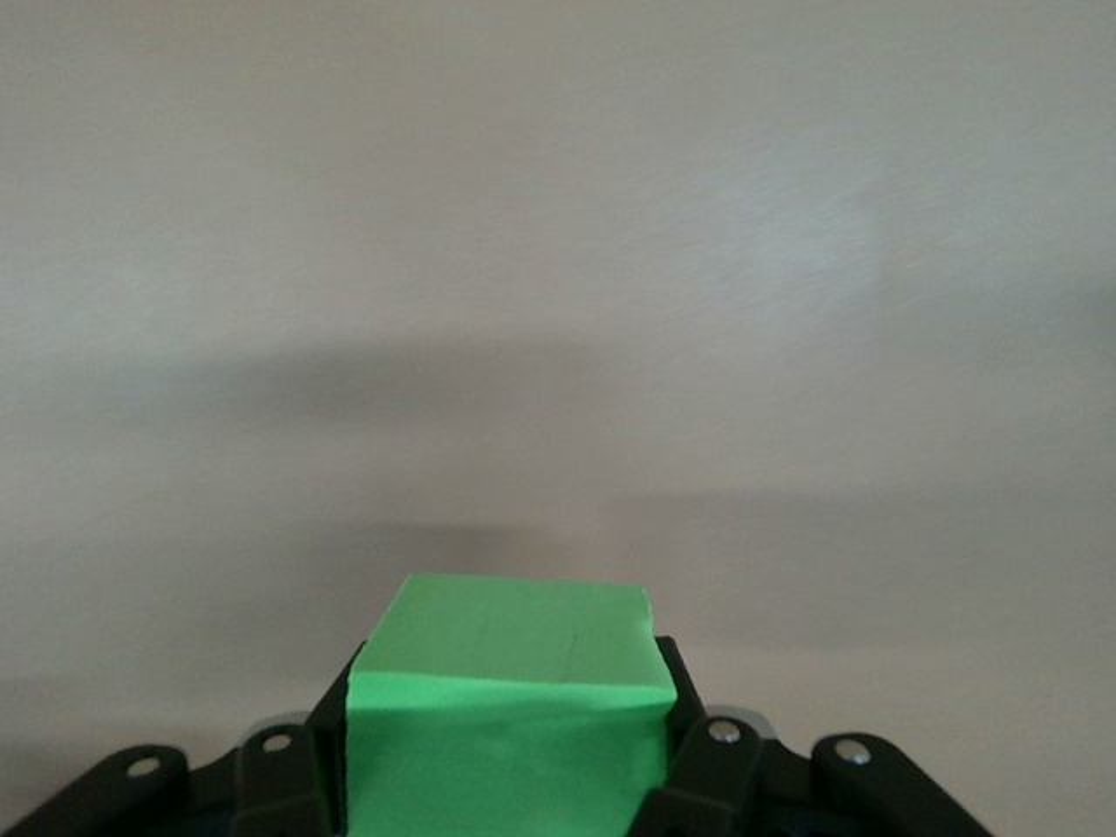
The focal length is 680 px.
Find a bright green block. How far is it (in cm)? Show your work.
Location: (510, 698)
Endpoints: (347, 706), (670, 706)
Apparent size = 670 - 347 = 323 px
Physical size ~ 5.7 cm
Distance from the camera = focal length * physical size / apparent size = 680 * 5.7 / 323 = 12.0 cm
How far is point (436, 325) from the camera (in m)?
0.255
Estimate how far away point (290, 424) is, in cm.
26.2
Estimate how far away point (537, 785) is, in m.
0.116
